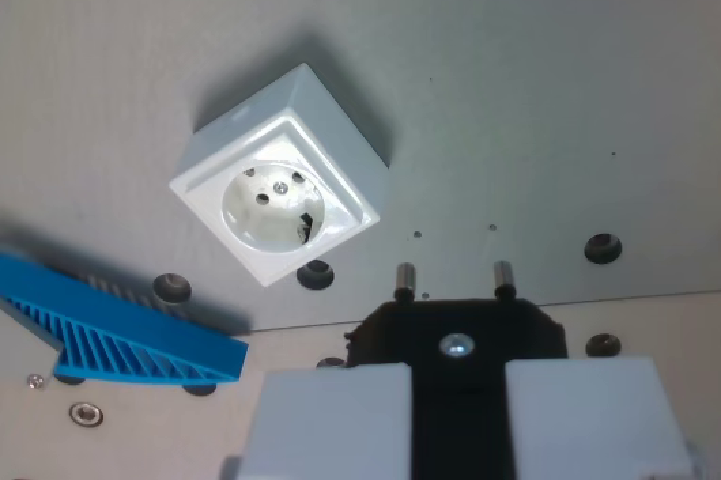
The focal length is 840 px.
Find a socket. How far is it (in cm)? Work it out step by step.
Pixel: (282, 177)
Edge pixels: (213, 233), (353, 125)
Size in the image = √((353 - 213)² + (233 - 125)²) = 177 px
Physical size ≈ 7.2 cm
Depth = focal length · physical size / size in the image = 840 · 7.2 / 177 = 34.2 cm
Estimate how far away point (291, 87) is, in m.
0.329
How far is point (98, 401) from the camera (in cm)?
44.2
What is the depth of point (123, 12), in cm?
33.8
